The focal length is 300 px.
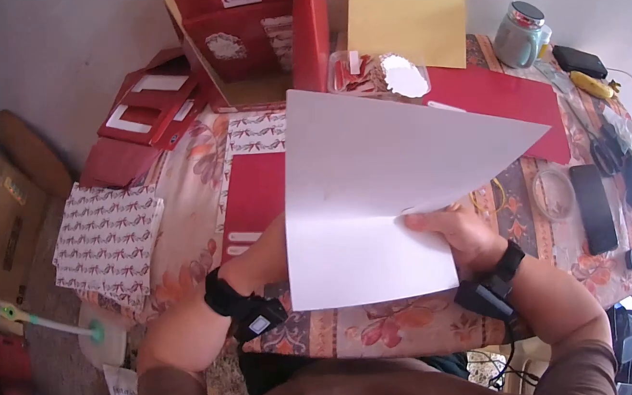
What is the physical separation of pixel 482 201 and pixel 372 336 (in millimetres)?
234

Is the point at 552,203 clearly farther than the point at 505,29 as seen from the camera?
No

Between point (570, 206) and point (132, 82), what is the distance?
0.888 meters

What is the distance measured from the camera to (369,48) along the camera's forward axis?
18.39 inches

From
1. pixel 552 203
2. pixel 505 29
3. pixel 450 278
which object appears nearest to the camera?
pixel 450 278

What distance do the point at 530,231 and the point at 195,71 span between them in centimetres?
65.1

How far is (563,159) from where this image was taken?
354 mm

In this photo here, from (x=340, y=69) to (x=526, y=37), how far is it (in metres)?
0.363

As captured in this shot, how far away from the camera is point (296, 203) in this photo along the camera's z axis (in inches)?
10.42

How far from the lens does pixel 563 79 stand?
42.1 cm

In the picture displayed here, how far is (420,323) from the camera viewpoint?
324 mm

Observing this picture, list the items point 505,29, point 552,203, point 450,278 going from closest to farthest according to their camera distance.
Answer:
point 450,278 < point 552,203 < point 505,29

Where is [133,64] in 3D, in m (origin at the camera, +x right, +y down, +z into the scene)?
(-0.480, -0.314, 0.593)

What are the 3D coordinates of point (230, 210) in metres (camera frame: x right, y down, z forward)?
(-0.123, 0.020, 0.415)

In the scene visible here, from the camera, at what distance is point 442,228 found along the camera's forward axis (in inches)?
11.24

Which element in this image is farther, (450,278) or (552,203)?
(552,203)

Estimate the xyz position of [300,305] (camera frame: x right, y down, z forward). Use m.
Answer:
(-0.016, 0.101, 0.262)

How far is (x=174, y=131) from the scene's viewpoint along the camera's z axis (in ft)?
1.536

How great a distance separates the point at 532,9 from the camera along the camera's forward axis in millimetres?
353

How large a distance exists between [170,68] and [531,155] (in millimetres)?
711

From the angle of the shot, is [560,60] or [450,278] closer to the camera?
[450,278]

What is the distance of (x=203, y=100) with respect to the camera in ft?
1.637

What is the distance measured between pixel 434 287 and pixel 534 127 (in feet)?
0.603
